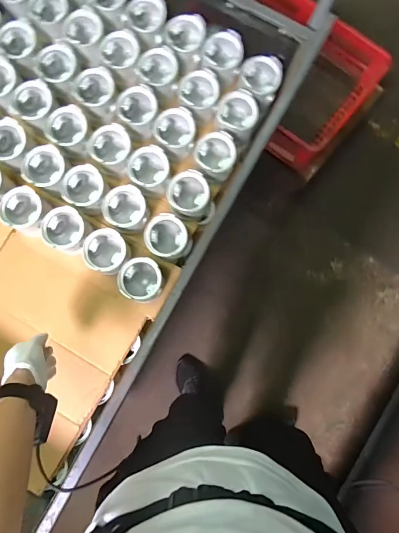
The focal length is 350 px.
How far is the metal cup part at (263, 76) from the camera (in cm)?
77.4
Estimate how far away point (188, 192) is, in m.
0.725
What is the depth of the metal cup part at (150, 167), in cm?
75.1
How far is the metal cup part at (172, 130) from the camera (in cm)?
76.0
